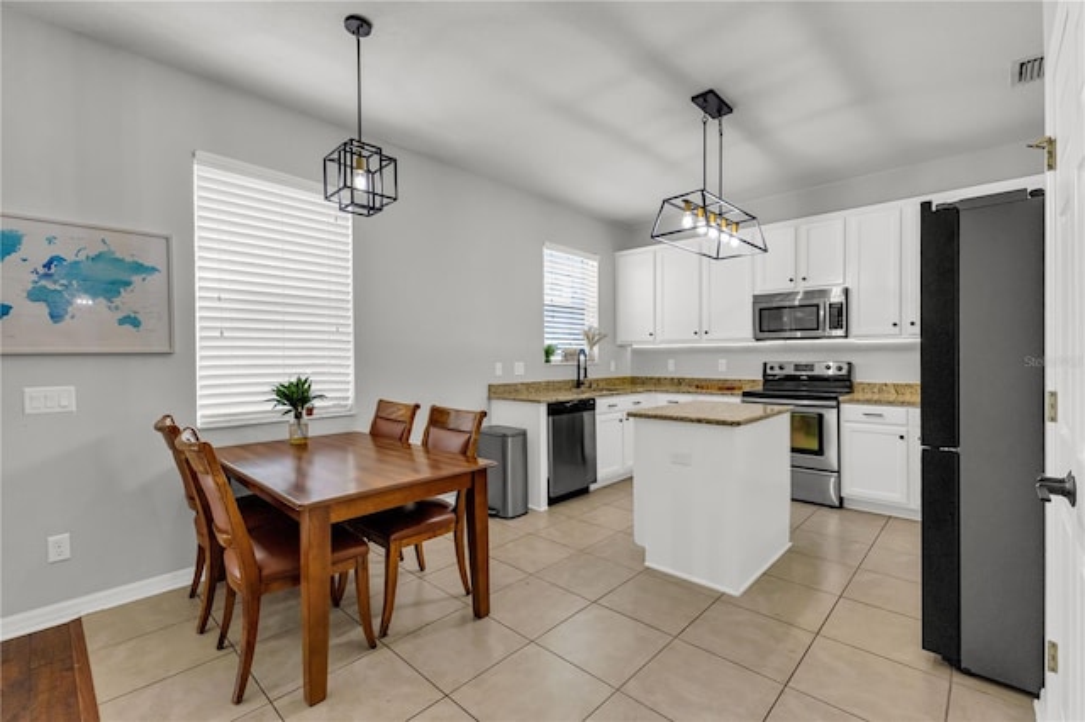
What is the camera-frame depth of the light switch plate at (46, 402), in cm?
246.7
